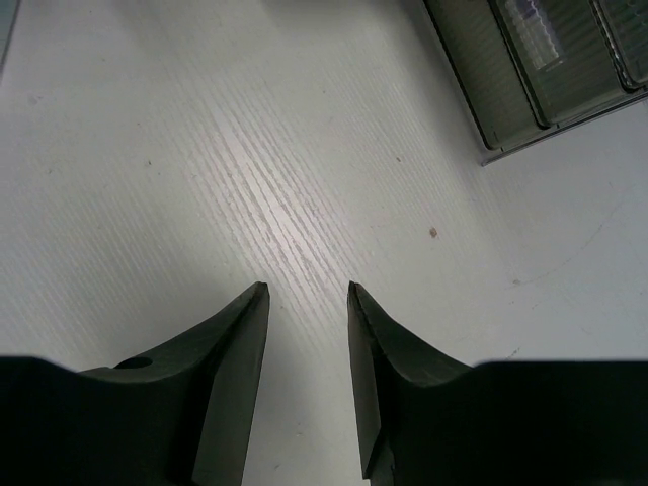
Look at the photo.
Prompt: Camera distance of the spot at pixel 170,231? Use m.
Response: 0.235 metres

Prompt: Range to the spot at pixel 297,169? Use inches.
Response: 10.0 inches

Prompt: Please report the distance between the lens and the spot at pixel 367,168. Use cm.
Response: 26.4 centimetres

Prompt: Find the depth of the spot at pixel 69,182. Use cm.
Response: 22.5 centimetres

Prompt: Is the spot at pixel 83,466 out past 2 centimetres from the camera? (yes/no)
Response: Yes

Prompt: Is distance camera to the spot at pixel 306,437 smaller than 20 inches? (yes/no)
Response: Yes

